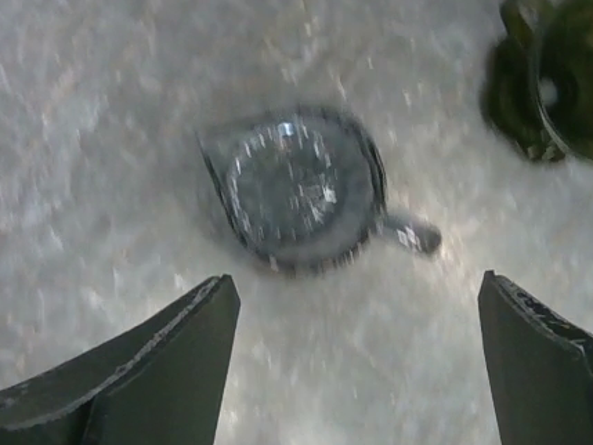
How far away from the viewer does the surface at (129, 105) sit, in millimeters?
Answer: 361
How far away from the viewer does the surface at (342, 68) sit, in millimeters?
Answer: 370
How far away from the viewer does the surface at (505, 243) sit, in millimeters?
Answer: 388
